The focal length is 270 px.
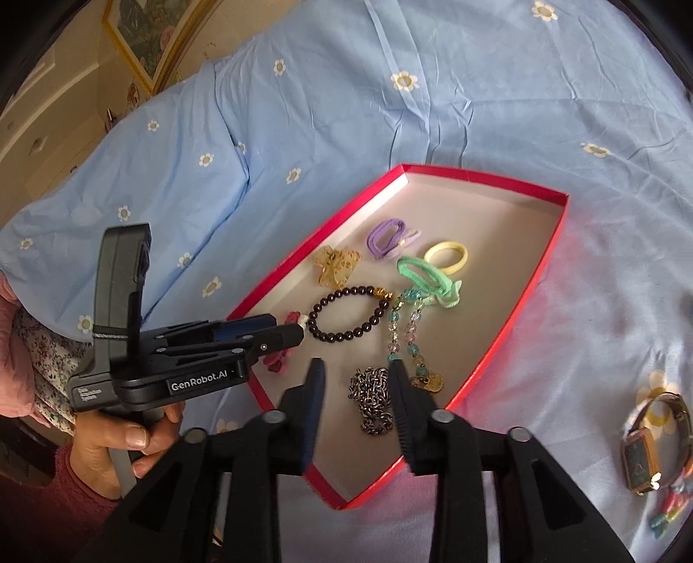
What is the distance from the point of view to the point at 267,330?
180 mm

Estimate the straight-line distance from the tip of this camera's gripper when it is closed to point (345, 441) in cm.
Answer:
6.3

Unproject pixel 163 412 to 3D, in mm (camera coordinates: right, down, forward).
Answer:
(-132, 80, 139)

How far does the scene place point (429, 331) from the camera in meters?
0.179

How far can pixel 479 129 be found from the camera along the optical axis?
31.5cm

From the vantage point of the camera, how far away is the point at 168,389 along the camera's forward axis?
0.107 meters

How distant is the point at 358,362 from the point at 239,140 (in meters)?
0.786

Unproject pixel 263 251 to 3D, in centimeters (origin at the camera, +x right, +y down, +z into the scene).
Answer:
(-14.1, -7.3, 40.2)

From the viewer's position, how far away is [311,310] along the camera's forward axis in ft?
0.799

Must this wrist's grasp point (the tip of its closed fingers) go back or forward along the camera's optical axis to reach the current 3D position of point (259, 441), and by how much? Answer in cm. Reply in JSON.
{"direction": "back", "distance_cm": 6.4}

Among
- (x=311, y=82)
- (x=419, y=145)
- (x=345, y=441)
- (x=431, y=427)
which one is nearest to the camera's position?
(x=431, y=427)

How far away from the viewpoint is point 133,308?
0.361ft

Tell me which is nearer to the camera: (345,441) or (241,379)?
(241,379)

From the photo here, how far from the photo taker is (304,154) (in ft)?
1.778

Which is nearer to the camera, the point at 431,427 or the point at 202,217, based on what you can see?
the point at 431,427

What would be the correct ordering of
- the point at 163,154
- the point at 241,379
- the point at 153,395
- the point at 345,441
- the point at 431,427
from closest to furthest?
the point at 431,427
the point at 153,395
the point at 241,379
the point at 345,441
the point at 163,154

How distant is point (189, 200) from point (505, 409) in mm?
808

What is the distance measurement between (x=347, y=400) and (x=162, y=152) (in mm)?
892

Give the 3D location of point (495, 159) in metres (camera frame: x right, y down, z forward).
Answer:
(0.173, -0.166, 0.257)

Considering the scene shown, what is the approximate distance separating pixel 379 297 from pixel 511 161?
229 millimetres

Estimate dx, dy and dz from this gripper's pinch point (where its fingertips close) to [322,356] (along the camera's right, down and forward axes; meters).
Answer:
(-0.025, 0.010, 0.077)

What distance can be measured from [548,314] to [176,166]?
0.911m

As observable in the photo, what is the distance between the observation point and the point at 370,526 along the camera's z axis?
0.108m

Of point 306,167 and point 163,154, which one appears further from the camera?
point 163,154

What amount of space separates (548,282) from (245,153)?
2.661 ft

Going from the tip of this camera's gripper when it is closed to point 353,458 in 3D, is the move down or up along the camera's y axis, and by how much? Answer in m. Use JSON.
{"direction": "down", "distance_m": 0.064}

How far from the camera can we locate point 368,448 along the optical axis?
0.478 feet
